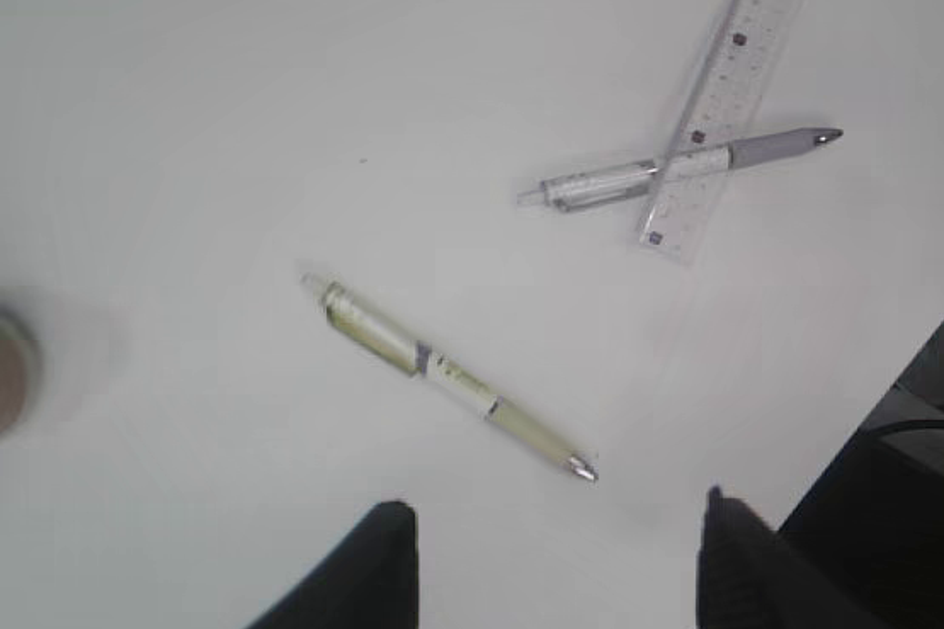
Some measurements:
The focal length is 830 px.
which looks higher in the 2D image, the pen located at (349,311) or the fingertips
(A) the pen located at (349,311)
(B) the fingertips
A
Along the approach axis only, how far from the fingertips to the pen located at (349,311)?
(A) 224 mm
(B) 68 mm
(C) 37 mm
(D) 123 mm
A
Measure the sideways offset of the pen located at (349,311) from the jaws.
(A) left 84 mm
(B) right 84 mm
A
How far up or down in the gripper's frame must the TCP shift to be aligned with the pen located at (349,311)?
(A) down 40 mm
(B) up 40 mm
A
